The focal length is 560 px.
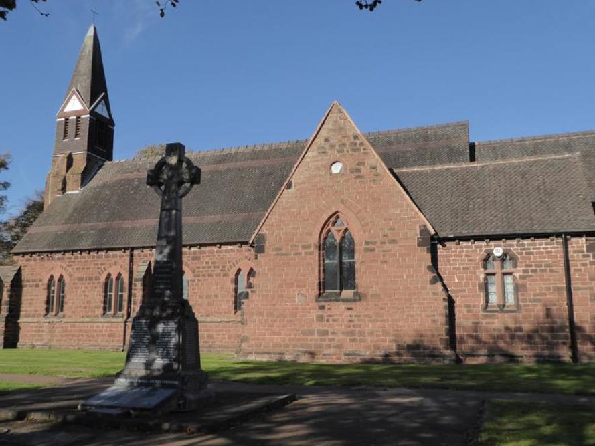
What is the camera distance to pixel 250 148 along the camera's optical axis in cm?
3314

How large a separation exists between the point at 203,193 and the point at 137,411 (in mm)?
21512

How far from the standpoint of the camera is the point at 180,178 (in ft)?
41.1

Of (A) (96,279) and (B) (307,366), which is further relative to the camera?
(A) (96,279)

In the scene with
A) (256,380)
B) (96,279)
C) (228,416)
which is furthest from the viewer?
(96,279)

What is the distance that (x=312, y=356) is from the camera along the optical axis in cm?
2141

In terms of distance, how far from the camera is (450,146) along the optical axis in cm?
2839

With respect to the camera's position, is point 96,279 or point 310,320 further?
point 96,279

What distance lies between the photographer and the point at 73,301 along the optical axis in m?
29.6

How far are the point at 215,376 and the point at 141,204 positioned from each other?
1686cm

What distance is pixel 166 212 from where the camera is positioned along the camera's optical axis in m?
12.4

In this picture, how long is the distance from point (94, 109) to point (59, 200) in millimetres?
7092

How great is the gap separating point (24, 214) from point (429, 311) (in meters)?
46.8

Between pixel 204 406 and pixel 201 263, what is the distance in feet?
54.7

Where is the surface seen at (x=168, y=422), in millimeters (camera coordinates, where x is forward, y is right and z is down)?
(9179, -2125, 3308)

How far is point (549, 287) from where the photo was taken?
803 inches

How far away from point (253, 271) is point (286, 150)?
9061 mm

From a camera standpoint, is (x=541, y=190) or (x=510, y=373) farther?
(x=541, y=190)

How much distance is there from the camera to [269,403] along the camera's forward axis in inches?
425

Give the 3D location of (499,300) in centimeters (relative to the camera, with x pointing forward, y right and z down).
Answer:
(2090, 757, 291)

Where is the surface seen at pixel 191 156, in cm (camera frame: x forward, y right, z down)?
(3451, -661, -412)

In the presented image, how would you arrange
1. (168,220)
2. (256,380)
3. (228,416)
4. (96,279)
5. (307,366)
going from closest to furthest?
1. (228,416)
2. (168,220)
3. (256,380)
4. (307,366)
5. (96,279)

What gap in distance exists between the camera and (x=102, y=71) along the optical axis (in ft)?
132
